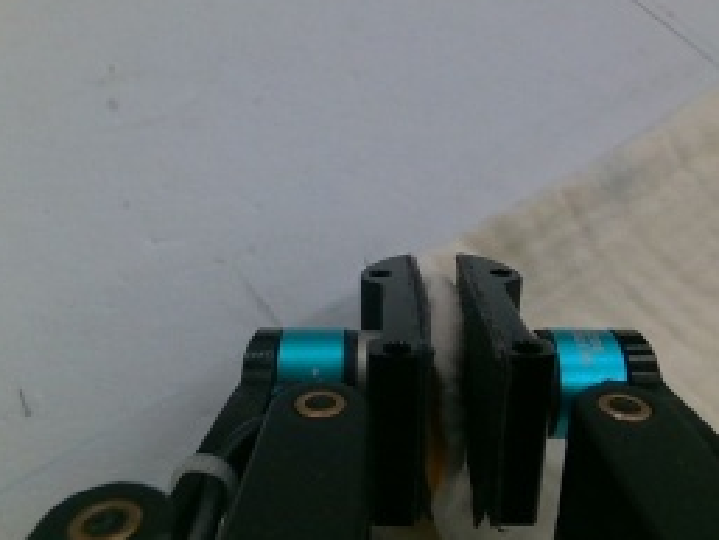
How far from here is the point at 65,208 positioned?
125mm

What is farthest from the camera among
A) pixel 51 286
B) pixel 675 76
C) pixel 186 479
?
pixel 675 76

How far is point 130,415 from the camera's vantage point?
10.3cm

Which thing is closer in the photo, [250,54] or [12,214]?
[12,214]

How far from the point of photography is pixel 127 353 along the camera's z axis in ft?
0.36

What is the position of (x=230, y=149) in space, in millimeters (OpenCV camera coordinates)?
(-29, -27, 137)

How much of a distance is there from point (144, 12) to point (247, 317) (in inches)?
3.75

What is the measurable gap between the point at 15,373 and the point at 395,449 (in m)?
0.07

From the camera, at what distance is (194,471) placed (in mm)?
63

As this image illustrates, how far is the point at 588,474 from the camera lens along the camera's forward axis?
0.06 metres

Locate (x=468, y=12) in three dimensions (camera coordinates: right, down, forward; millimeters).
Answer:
(31, -73, 172)

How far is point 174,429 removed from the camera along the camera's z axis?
0.10 m

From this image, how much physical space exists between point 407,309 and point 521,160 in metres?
0.07

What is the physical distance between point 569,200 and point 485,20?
0.07 m

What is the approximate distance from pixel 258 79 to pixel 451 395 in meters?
0.10

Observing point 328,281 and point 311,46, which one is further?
point 311,46

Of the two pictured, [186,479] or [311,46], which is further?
[311,46]

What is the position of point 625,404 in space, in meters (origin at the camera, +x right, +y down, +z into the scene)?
(0.030, 0.015, 0.067)

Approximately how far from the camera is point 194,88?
5.78 inches

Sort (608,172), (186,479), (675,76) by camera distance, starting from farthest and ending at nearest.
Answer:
1. (675,76)
2. (608,172)
3. (186,479)

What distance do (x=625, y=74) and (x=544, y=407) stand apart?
12.4cm

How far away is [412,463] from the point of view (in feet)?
0.25

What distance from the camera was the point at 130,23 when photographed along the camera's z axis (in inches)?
6.21
